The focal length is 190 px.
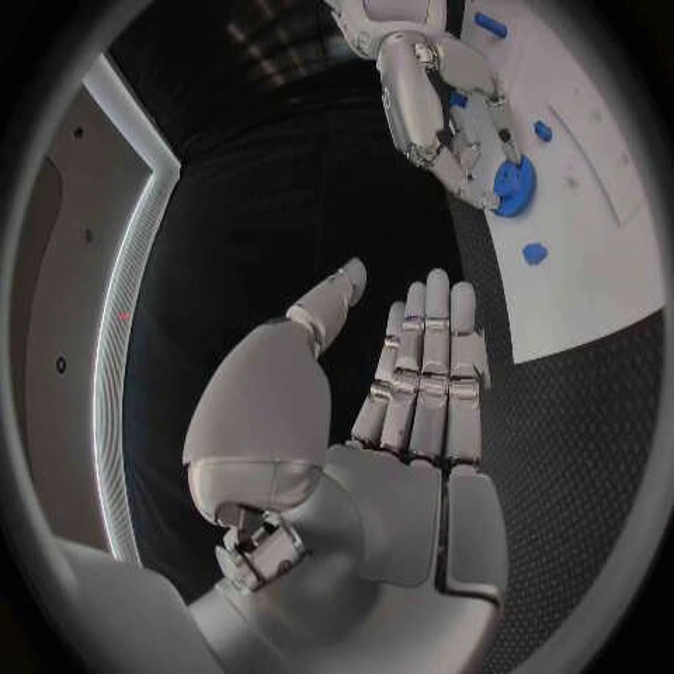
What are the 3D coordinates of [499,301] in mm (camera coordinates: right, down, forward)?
(229, -43, 219)

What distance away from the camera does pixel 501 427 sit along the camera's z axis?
19.3cm

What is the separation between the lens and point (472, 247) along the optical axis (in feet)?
0.923

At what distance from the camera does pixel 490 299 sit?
24.0 centimetres

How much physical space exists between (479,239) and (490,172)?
0.097 meters

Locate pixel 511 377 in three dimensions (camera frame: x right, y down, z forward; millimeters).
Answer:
(222, 40, 188)

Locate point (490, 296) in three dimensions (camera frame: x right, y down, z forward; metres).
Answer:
(0.231, -0.051, 0.239)

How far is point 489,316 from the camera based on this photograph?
0.797ft

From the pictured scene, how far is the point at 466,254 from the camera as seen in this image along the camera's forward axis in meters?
0.302

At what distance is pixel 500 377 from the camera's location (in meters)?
0.211

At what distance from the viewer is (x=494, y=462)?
0.631 ft

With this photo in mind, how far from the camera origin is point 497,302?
223 millimetres

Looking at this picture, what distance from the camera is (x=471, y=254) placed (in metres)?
0.287

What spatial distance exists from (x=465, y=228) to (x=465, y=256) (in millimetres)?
44
